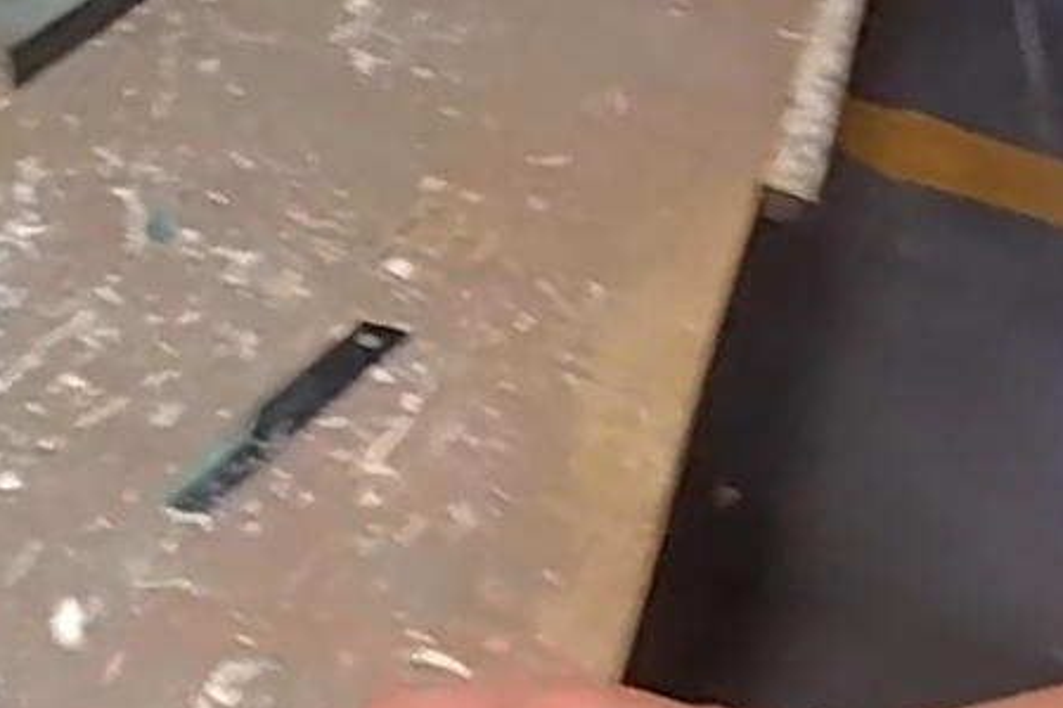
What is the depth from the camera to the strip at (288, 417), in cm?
46.5
